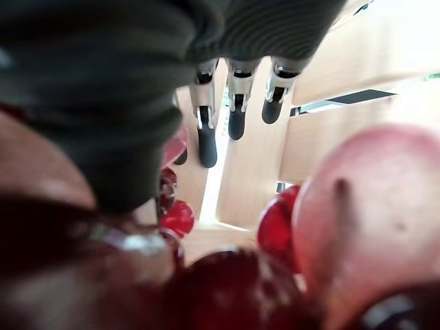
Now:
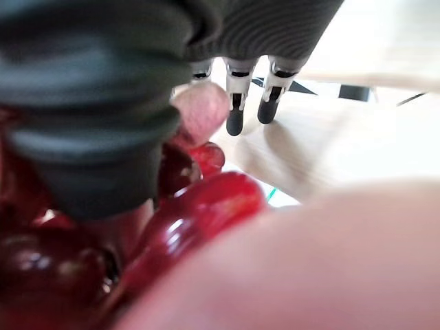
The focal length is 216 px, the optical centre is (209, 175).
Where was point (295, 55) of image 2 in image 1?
on the gripper
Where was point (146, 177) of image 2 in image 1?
on the gripper
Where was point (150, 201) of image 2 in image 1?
on the gripper
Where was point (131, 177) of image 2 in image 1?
on the gripper
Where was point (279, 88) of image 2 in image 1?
on the gripper
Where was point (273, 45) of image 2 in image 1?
on the gripper
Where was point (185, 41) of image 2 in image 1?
on the gripper
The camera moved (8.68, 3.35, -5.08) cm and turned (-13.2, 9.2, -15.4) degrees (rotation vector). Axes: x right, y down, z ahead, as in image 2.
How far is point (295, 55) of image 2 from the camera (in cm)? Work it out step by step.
Same point in image 1: it moves with the camera, so can't triangulate
Depth ≈ 9.6 cm
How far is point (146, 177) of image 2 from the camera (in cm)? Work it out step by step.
Same point in image 1: it moves with the camera, so can't triangulate
Depth ≈ 7.0 cm
